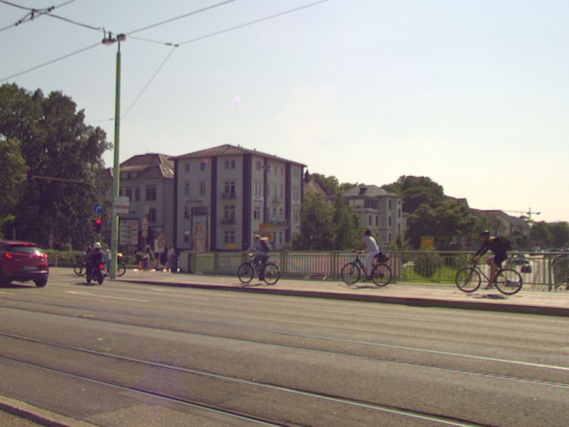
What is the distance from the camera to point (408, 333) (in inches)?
429

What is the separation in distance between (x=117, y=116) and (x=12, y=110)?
169 ft

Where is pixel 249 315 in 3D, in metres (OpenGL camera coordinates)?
(-0.73, -1.97, -12.64)

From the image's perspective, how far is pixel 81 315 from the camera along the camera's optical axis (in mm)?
11089

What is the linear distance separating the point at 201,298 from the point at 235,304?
206 centimetres

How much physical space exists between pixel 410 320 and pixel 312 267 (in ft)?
39.8

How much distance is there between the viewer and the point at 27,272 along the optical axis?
18991 mm

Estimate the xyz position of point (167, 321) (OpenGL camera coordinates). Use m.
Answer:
(-1.98, -1.77, -10.44)

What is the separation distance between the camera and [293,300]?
17.2 meters

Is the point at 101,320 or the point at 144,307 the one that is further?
the point at 144,307

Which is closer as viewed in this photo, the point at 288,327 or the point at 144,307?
the point at 288,327

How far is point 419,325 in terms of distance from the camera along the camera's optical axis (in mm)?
11724

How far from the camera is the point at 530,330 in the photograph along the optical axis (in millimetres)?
11562

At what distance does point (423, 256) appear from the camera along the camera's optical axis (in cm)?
2244

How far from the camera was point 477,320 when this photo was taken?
1351cm

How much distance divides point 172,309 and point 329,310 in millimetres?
3556

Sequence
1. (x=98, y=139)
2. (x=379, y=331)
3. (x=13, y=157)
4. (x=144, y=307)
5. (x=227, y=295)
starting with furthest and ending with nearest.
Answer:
(x=98, y=139) > (x=13, y=157) > (x=227, y=295) > (x=144, y=307) > (x=379, y=331)

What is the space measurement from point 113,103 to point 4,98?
5040 cm

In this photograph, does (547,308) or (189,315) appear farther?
(547,308)

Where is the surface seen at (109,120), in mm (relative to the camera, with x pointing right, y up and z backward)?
(-7857, 4085, -27513)

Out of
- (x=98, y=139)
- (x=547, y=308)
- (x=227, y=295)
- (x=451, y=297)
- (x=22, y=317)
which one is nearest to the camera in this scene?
(x=22, y=317)

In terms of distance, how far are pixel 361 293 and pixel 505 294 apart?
3.60m

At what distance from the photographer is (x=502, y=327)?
476 inches
